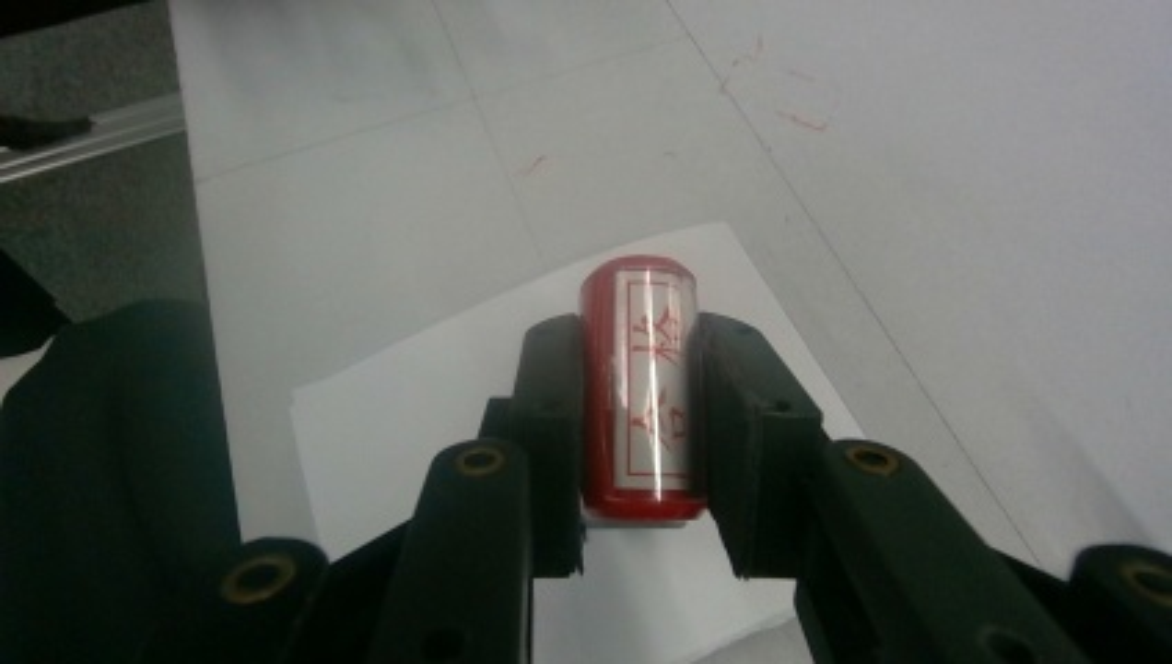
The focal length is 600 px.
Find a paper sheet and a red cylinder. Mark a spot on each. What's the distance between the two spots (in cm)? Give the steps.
Paper sheet: at (656, 607), depth ≈ 14.2 cm
Red cylinder: at (639, 488), depth ≈ 8.5 cm
Gap across the image ≈ 4.4 cm
Depth gap = 14.2 - 8.5 = 5.7 cm
Straight-line distance = √(gap across the image² + depth gap²) = √(4.4² + 5.7²) = 7.2 cm
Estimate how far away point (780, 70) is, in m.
0.235
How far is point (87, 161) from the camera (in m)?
0.947
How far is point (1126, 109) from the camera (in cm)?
22.6
